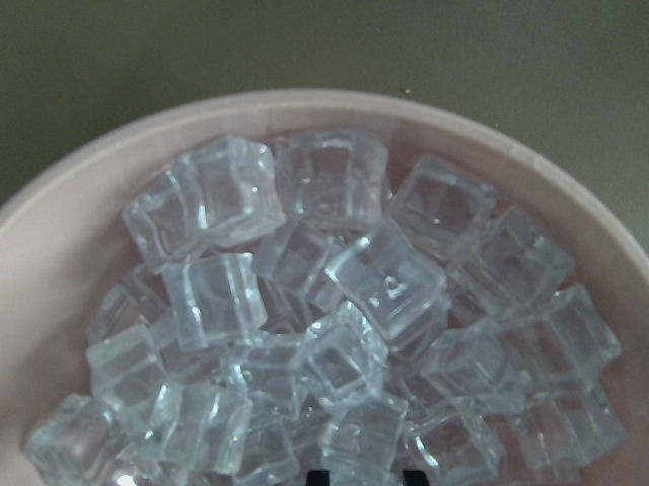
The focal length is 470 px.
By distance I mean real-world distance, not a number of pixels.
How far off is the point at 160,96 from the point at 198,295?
9.9 cm

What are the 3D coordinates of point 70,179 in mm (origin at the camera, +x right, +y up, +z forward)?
(-55, 13, 101)

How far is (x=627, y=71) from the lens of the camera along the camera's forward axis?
19.0cm

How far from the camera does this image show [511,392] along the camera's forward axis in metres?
0.14

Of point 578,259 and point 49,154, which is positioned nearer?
point 578,259

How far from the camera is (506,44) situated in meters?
0.19

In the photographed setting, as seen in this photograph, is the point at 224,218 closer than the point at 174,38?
Yes

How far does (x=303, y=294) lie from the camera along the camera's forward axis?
138 mm

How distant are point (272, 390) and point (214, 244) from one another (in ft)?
0.17

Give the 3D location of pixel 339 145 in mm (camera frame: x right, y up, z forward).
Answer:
(4, 25, 123)

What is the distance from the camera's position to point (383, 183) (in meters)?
0.13

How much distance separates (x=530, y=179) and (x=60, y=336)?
14.9 cm

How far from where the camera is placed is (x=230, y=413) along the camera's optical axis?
140 millimetres

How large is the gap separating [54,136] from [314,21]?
117mm

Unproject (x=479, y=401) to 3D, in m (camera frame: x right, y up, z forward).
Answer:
(0.047, -0.050, 0.145)

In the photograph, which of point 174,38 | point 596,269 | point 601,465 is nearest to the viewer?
point 596,269

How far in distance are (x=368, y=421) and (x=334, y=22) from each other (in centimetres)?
14.9

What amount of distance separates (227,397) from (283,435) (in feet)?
0.09

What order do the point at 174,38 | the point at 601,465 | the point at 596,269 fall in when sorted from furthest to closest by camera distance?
1. the point at 174,38
2. the point at 601,465
3. the point at 596,269

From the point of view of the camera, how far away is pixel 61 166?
9.8 cm

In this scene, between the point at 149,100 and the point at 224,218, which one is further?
the point at 149,100

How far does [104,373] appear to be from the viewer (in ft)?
0.46

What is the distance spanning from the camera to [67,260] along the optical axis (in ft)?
0.46
